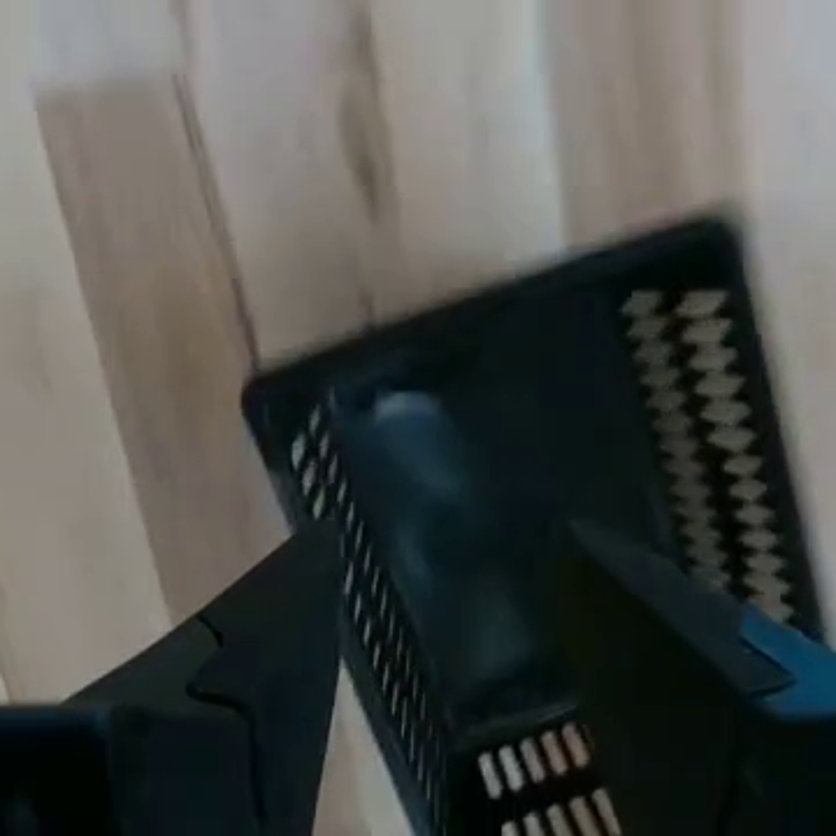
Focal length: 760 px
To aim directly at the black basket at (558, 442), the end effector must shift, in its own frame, down.
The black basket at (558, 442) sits 8.8 inches from the camera.
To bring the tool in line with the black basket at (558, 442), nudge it right.
